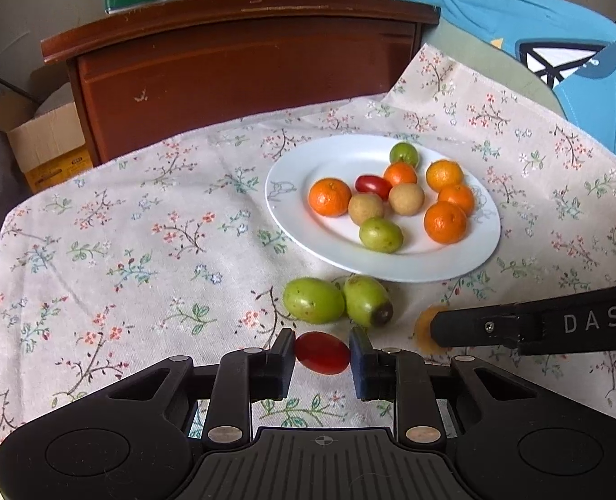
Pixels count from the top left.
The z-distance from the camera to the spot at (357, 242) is 10 inches.
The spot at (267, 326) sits 8 inches from the camera.
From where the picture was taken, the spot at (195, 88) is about 13 inches away.
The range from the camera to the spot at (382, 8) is 13 inches.
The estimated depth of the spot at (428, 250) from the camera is 9 inches.
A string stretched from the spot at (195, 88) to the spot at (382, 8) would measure 10 inches.
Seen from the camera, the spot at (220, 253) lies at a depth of 9 inches.
